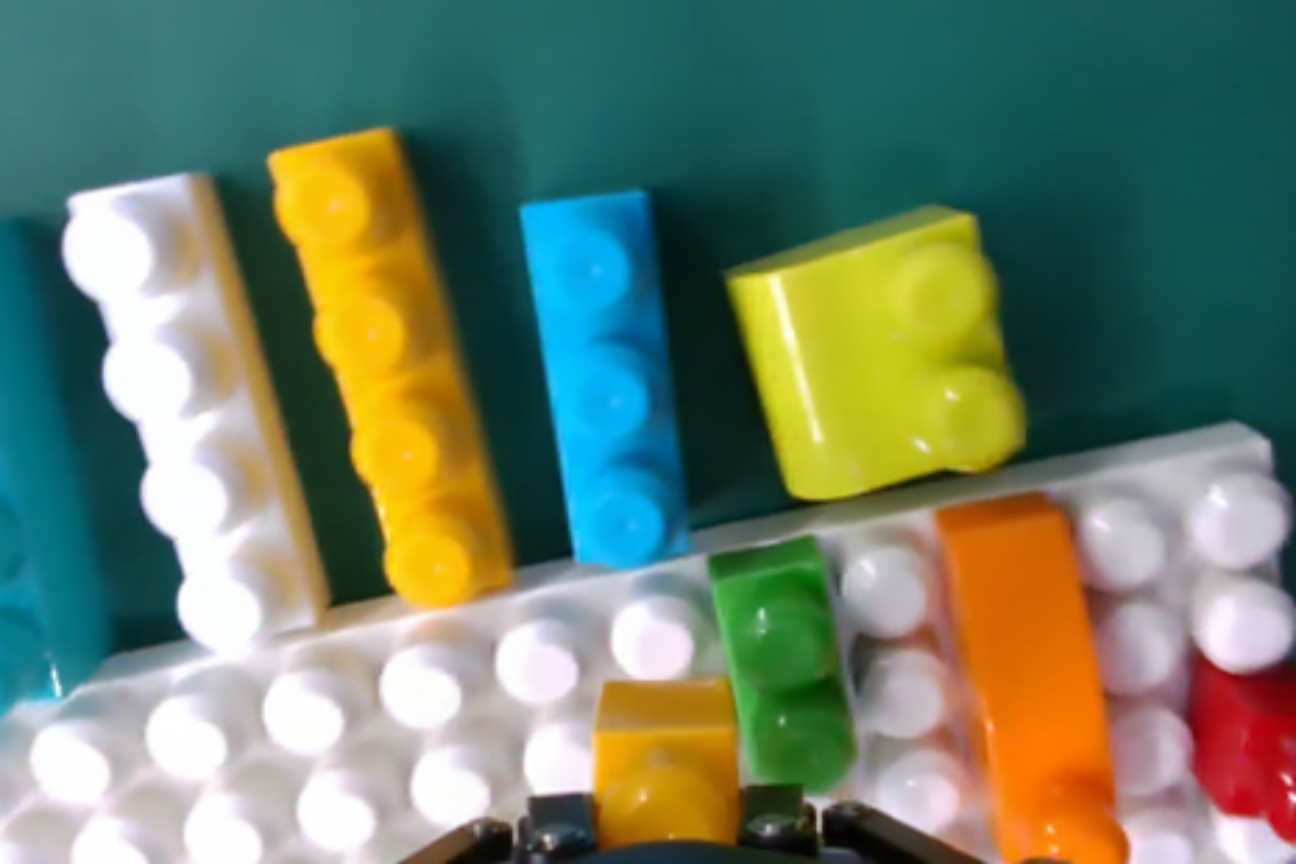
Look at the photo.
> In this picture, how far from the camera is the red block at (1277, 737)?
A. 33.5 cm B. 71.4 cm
A
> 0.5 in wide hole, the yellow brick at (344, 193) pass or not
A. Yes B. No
B
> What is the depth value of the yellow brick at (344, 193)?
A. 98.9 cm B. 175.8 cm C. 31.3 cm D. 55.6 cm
C
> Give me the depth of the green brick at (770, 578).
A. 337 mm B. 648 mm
A
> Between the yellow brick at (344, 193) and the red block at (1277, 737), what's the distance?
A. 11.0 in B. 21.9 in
A
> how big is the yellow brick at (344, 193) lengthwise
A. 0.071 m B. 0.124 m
B
